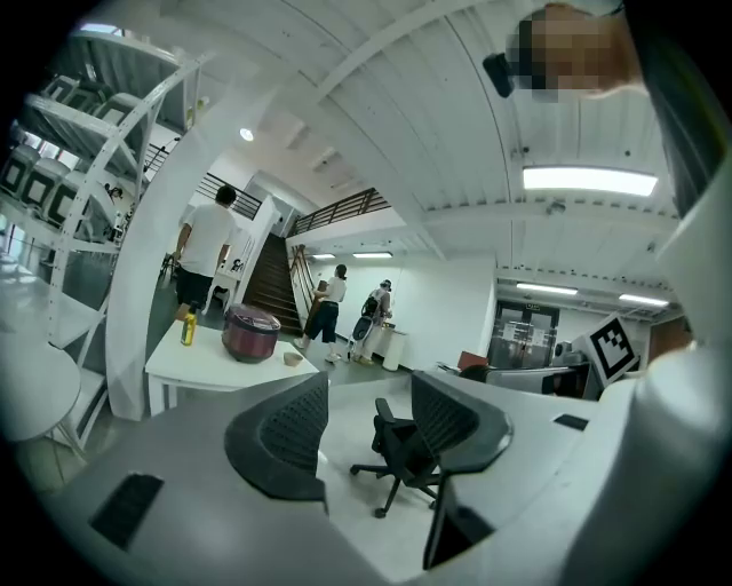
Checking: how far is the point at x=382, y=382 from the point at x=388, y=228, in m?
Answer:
2.508 m.
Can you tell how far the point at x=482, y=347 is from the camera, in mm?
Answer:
2639 mm.
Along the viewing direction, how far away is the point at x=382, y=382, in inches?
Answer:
93.8 in.
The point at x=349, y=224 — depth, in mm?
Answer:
3673 mm.
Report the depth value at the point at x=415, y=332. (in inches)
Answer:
130.3 in.
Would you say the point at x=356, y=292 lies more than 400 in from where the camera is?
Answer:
No.
